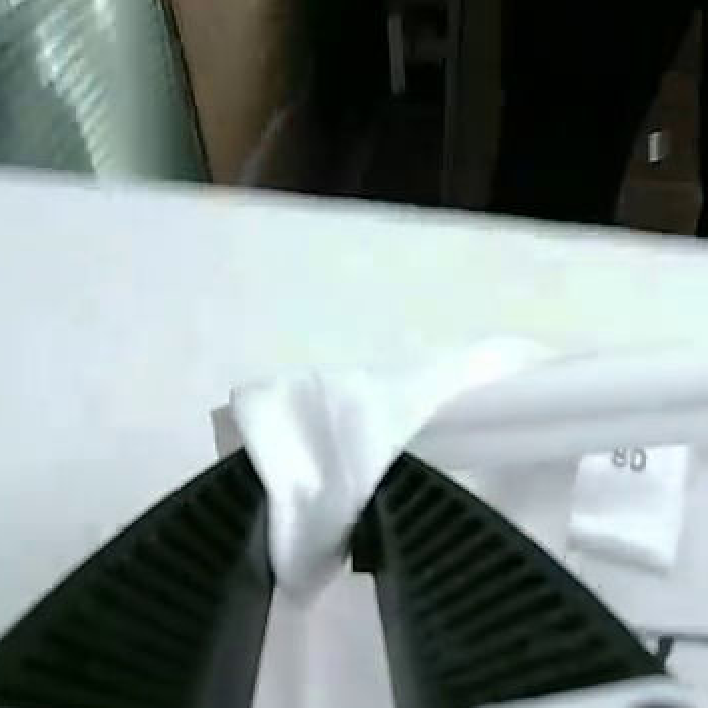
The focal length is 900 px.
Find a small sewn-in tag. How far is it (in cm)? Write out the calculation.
Location: (628, 498)
Edges: (572, 500), (682, 510)
Size in the image = √((682 − 572)² + (510 − 500)²) = 110 px
Physical size ≈ 4.2 cm
Depth = focal length × physical size ÷ size in the image = 900 × 4.2 ÷ 110 = 34.4 cm
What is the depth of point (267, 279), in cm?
49.4
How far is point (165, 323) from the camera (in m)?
0.47
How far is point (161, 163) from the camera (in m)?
1.28
